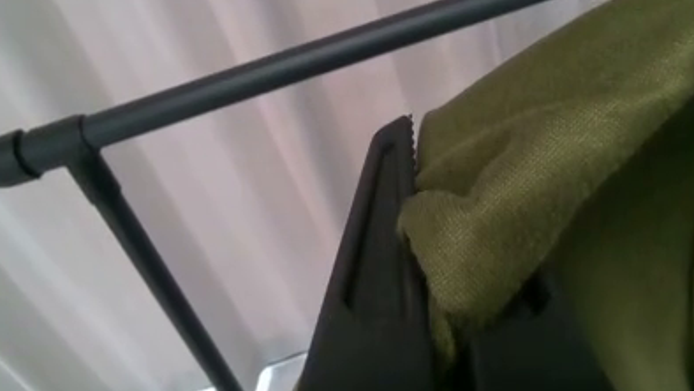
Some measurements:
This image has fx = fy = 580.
As far as I can tell, pixel (2, 346) is 1.27 meters from the camera.
Relative to the camera, pixel (81, 242) sits at a depth of 1.19 meters.
Taking depth into account, pixel (300, 6) and pixel (81, 242) are 0.66 meters apart.
The vector from pixel (2, 346) to pixel (83, 263) has a length of 0.27 meters.
